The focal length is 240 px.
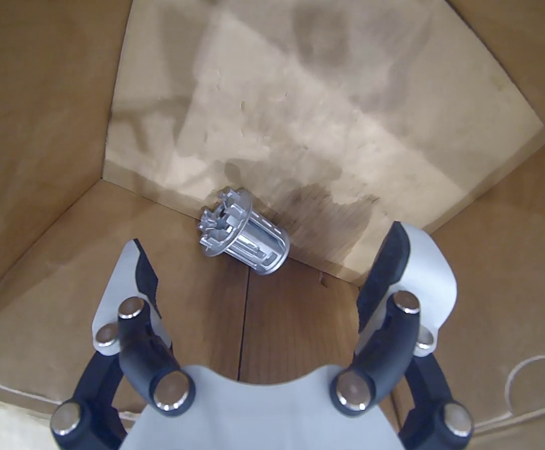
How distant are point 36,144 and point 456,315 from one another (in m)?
0.291

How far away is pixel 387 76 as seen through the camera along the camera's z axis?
14.8 centimetres

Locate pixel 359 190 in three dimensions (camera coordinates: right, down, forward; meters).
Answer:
(0.074, -0.027, 0.205)

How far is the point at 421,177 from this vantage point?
0.196m

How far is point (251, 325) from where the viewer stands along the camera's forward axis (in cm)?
18.7

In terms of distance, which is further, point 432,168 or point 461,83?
point 432,168

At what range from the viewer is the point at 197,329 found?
16.3 cm

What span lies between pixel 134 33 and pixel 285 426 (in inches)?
7.66

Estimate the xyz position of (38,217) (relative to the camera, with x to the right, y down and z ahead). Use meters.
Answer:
(-0.132, -0.004, 0.133)

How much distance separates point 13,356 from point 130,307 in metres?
0.080

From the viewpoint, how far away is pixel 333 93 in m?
0.155

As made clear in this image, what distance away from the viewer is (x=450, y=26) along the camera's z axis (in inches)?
5.00

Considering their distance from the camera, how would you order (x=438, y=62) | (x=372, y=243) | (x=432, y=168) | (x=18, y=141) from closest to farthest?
1. (x=18, y=141)
2. (x=438, y=62)
3. (x=432, y=168)
4. (x=372, y=243)

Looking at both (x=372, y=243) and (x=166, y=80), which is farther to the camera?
(x=372, y=243)

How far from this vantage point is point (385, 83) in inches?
5.91

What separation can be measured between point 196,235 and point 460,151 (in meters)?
0.226

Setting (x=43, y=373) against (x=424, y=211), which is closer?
(x=43, y=373)

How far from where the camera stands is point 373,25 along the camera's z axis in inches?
5.10

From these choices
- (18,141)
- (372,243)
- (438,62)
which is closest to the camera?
(18,141)

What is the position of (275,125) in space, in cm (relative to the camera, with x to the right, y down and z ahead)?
(0.2, -6.9, 17.0)

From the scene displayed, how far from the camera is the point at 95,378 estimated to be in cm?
7.5

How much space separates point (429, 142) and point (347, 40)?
97 millimetres

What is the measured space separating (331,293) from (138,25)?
26.6cm
